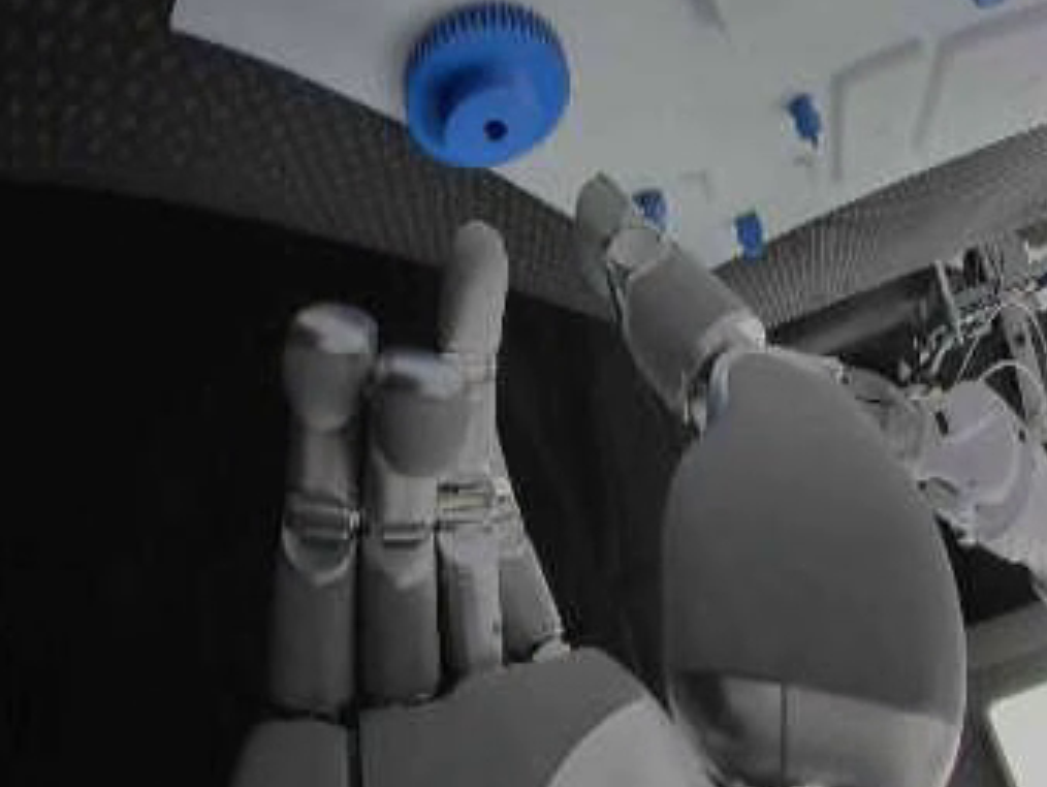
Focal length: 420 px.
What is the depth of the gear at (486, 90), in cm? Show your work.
Real size ≈ 5.0 cm
Opposite edges: (486, 4), (486, 165)
Size in the image = 165 − 4 = 161 px
Depth = focal length × real size / size in the image = 420 × 5.0 / 161 = 13.0 cm
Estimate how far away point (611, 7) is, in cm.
12.1
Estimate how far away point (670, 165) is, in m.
0.219
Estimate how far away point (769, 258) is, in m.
0.401
